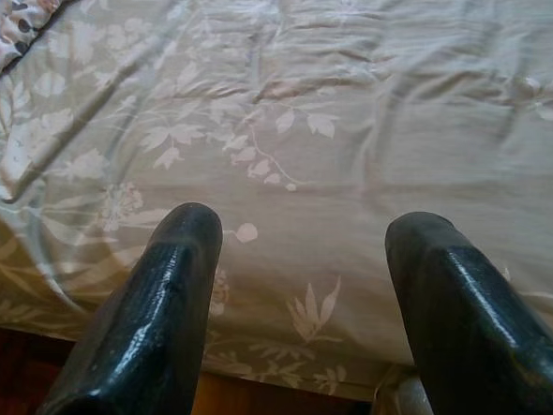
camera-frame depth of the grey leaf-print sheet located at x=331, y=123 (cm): 41
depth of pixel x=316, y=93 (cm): 43
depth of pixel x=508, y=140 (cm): 37
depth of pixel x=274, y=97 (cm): 44
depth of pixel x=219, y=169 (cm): 40
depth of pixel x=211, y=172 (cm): 40
